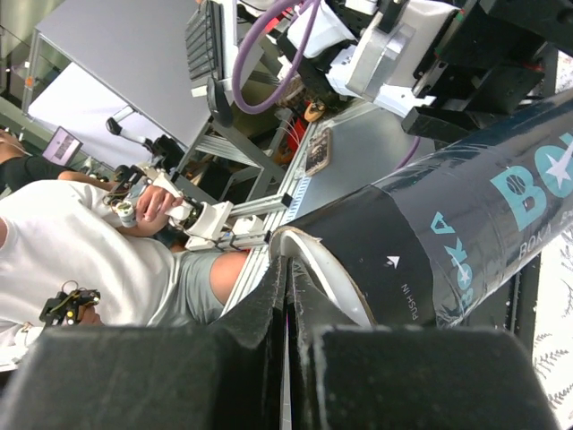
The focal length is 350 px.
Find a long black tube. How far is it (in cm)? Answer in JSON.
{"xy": [431, 237], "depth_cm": 11.4}
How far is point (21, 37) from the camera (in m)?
3.612
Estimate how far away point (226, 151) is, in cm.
254.7
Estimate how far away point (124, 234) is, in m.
1.092
